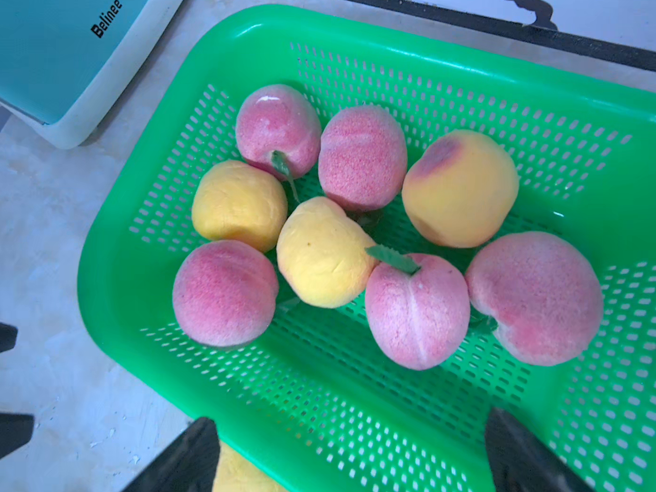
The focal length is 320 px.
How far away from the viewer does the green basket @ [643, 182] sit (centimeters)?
20.1
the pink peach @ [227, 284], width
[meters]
0.068
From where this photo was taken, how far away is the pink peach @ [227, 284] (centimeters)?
21.2
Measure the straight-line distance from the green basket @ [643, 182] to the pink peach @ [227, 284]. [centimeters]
27.5
